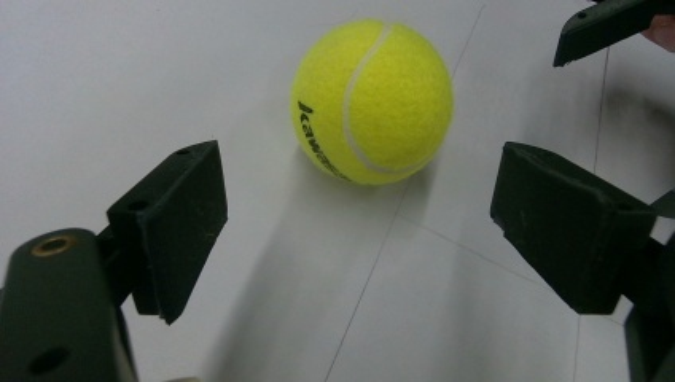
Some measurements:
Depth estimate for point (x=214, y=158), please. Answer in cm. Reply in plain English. The camera sees point (x=214, y=158) at a depth of 9.5 cm.
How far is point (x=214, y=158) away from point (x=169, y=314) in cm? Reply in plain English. Measured point to point, point (x=214, y=158) and point (x=169, y=314) are 4.1 cm apart.
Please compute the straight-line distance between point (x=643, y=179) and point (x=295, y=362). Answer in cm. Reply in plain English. Point (x=643, y=179) and point (x=295, y=362) sit about 21.7 cm from each other.
